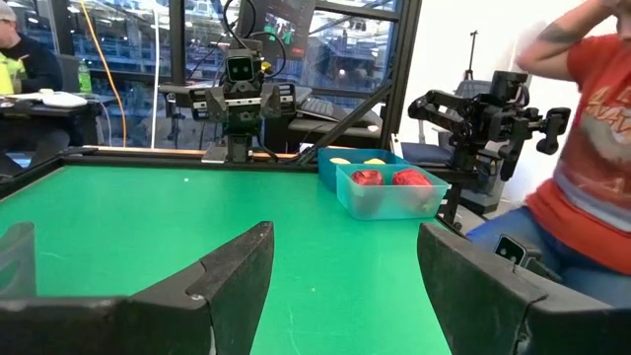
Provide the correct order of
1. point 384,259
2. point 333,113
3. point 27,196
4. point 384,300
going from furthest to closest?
1. point 333,113
2. point 27,196
3. point 384,259
4. point 384,300

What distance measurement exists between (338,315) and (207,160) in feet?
1.737

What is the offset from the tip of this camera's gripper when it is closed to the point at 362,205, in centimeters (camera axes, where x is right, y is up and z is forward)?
(6.5, -2.3, 43.4)

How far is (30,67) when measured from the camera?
6.969ft

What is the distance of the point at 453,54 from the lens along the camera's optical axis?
3.226 m

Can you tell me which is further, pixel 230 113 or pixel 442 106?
pixel 442 106

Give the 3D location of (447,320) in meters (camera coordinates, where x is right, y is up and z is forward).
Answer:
(0.035, -0.038, 0.087)

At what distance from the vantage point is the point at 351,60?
340.7cm

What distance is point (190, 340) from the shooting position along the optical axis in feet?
0.158

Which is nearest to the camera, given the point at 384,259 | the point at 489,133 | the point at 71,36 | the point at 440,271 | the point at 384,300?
the point at 440,271

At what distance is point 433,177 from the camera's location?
61.6 centimetres

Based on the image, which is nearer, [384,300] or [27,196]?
[384,300]

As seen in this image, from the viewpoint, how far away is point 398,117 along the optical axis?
801mm

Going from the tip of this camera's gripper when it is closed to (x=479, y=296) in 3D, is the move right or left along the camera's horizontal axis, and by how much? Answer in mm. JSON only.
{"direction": "right", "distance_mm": 27}

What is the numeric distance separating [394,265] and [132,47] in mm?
3448

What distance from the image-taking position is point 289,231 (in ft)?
1.669

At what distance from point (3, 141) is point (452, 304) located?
9.742ft

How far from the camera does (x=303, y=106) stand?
44.98 inches

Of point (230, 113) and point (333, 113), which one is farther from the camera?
point (333, 113)

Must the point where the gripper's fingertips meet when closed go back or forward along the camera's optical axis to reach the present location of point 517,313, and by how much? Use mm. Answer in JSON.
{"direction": "back", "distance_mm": 48}

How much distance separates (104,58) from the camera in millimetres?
2933

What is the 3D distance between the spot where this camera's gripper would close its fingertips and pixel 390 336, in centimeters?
26.4

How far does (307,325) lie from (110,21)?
11.843ft

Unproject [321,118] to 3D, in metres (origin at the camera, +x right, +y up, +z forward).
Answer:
(0.013, 0.220, 1.136)

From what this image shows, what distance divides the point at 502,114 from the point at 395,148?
9.91 inches

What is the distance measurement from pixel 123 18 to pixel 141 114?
944 millimetres

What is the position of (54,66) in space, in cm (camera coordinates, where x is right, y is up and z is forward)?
(-189.6, 82.3, 227.1)
